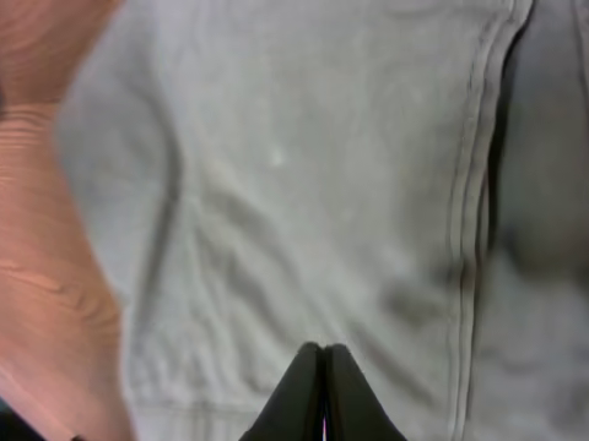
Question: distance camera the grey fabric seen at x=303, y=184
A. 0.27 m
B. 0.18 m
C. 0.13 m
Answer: B.

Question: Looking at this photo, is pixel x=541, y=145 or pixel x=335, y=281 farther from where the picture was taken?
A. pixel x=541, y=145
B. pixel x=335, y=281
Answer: B.

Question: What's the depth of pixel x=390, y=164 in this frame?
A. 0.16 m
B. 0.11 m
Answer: A.

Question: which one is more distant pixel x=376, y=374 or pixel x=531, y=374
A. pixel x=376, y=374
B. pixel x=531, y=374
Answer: A.

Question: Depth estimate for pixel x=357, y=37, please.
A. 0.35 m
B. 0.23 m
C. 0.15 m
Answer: C.

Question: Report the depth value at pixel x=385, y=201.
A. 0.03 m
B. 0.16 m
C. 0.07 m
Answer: B.

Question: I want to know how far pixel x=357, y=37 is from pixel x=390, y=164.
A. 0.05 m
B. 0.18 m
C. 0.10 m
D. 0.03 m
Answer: A.

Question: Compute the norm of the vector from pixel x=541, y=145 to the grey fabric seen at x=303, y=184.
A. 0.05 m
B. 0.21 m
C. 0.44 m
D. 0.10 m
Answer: D.

